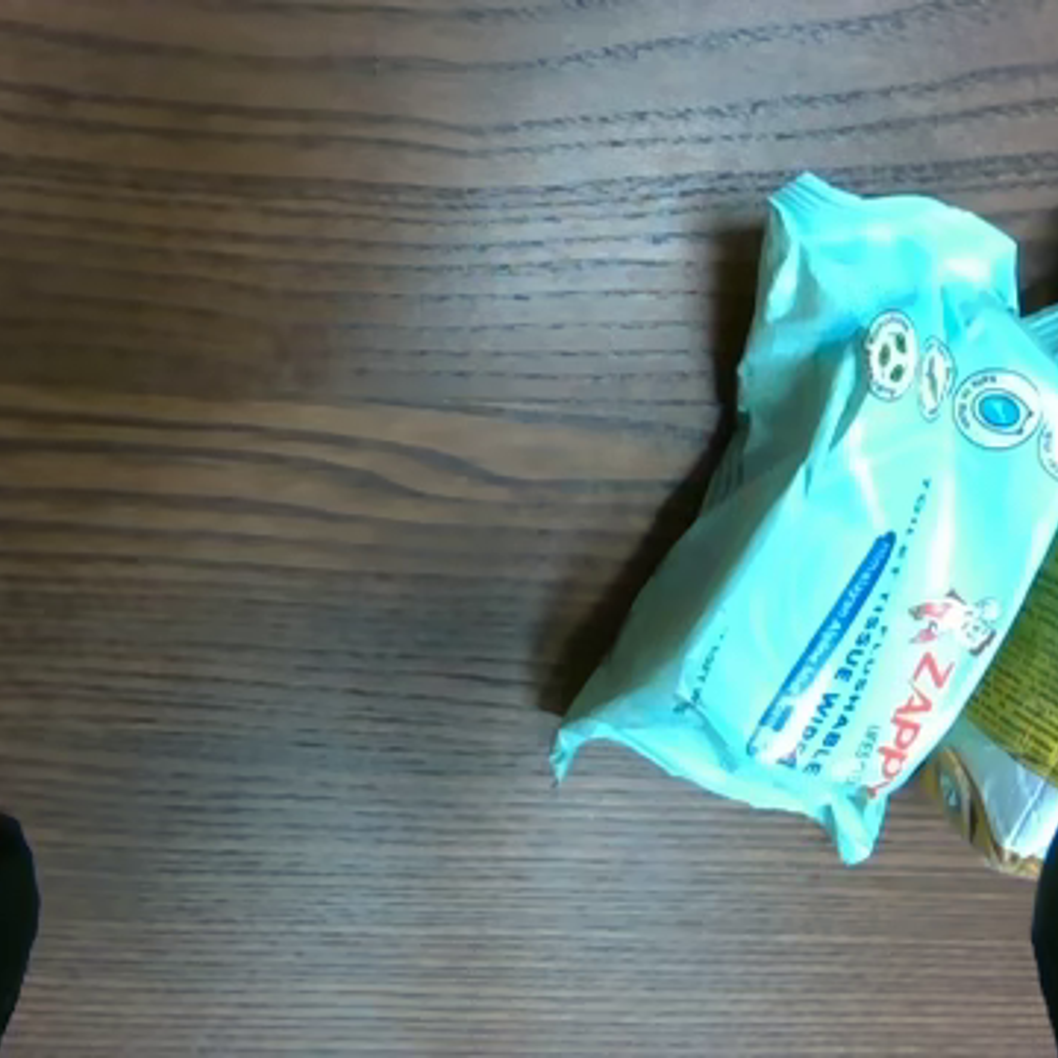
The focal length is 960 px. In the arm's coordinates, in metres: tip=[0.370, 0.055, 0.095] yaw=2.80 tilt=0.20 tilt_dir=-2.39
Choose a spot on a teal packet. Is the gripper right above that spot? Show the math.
Teal packet: pixel (930, 407)
Spot straight below the gripper: (466, 556)
Offset right in the picture ≈ 0.076 m
Offset up in the picture ≈ 0.036 m
Picture right, in the arm's axes = (cos(yaw), sin(yaw)) = (cos(2.80), sin(2.80)) = (-0.942, 0.335)
Picture up, in the arm's axes = (-sin(yaw), cos(yaw)) = (-0.335, -0.942)
Move = offset right * picture right + offset up * picture up = 0.076 * (-0.942, 0.335) + 0.036 * (-0.335, -0.942) = (-0.084, -0.008) m
Target = tip + move = (0.370, 0.055) + (-0.084, -0.008) = (0.286, 0.047) m
Length of the move = sqrt((-0.084)^2 + (-0.008)^2) = 0.084 m
Lined up (within 0.02 m)? 0.084 >= 0.02, so no
